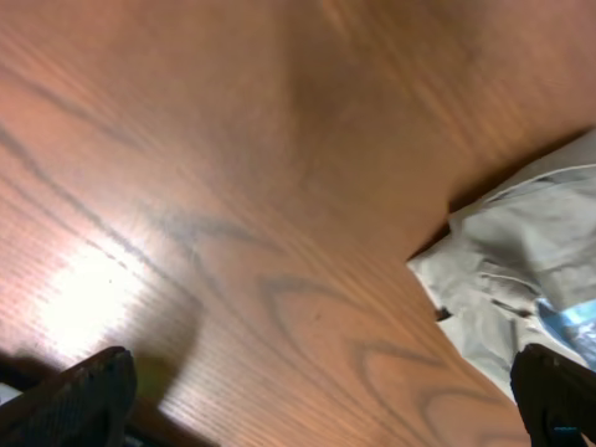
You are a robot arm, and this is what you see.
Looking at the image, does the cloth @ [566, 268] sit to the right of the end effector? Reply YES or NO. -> YES
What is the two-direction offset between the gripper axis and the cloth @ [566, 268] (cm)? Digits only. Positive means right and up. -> 20.1, -10.7
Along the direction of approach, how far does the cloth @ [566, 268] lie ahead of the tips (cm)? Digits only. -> 21.2
